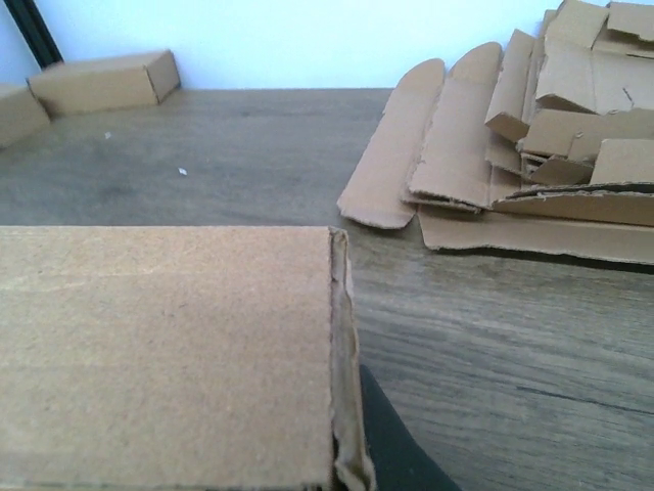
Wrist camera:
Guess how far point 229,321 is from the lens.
6.0 centimeters, roughly.
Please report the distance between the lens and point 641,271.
It's roughly 22.6 centimeters from the lens.
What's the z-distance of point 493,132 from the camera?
The camera is 32.3 centimeters from point 493,132.
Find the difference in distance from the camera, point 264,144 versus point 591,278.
Depth difference is 19.6 centimeters.
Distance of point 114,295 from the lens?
About 6.4 centimeters.
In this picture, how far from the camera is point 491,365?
19.4 centimeters or so.
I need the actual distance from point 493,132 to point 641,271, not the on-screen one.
Looks like 15.1 centimeters.
